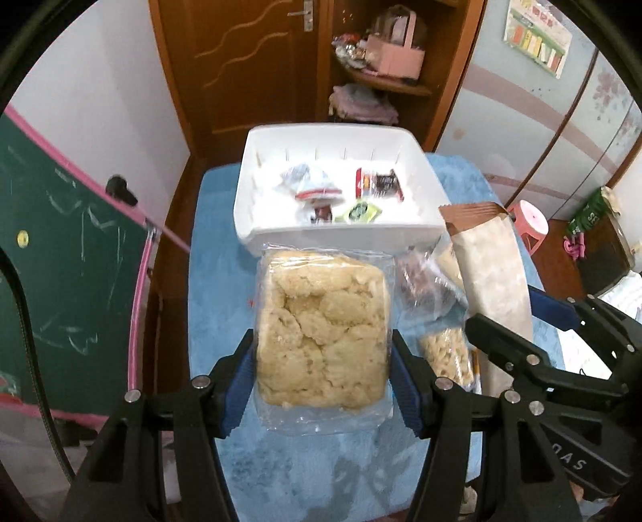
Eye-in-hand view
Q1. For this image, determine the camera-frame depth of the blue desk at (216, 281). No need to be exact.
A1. 350 mm

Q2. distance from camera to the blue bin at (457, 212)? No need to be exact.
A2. can't see any blue bin

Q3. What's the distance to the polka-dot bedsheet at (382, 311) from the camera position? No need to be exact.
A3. polka-dot bedsheet not visible

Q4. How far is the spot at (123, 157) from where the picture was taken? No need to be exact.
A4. 693 mm

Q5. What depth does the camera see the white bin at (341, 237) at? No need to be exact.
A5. 325 mm

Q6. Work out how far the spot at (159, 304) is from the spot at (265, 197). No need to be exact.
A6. 911 mm

